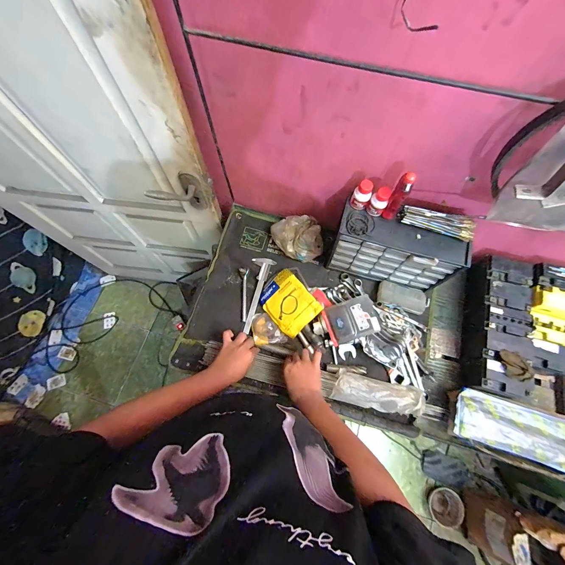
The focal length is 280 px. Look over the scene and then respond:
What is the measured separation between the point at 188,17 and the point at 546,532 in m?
1.64

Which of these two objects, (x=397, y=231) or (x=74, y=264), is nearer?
(x=397, y=231)

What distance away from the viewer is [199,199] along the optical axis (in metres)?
0.78

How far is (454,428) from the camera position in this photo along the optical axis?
2.109ft

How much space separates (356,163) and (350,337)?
0.43 meters

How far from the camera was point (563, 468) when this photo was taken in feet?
1.97

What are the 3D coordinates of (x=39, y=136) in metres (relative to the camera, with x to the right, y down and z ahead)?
(-0.570, -0.341, 0.652)

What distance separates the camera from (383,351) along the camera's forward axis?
2.342 ft

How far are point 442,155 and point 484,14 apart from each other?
22.8 centimetres

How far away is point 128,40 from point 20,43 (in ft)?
0.74

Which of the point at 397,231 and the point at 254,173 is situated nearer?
the point at 397,231

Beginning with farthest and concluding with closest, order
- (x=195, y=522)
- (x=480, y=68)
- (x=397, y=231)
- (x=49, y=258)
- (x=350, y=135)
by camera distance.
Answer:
(x=49, y=258) > (x=397, y=231) > (x=350, y=135) > (x=480, y=68) > (x=195, y=522)

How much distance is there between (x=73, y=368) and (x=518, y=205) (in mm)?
1843

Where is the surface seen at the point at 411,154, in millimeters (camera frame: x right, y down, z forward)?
(268, -266, 580)

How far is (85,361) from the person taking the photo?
143.7 cm

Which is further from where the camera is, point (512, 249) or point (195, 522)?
point (512, 249)

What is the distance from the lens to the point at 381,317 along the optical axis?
761 mm

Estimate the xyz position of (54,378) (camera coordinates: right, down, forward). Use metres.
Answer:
(-1.136, 0.479, 1.390)

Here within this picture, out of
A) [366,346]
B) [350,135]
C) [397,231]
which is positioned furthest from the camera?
[366,346]

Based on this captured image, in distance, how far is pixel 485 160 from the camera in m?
0.54

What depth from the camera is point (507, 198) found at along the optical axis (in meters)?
0.48

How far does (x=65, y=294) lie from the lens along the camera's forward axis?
1.51 m

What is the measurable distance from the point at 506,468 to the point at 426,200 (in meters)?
1.30
